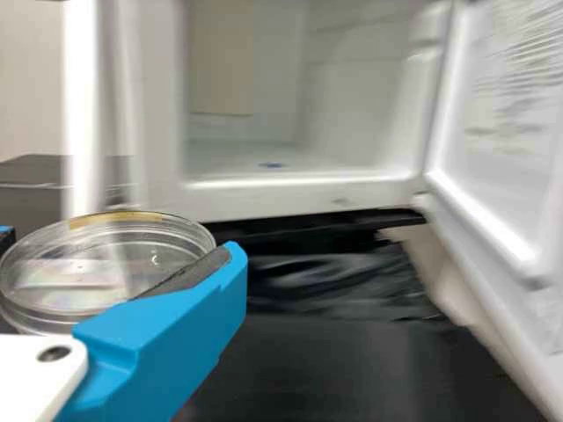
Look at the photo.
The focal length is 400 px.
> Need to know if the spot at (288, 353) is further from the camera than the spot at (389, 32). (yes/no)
No
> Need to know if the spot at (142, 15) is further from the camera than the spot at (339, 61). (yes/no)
No
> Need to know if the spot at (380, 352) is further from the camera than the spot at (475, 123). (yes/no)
No
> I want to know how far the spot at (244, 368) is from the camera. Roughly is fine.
About 25 centimeters
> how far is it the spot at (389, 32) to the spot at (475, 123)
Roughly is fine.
About 18 centimeters
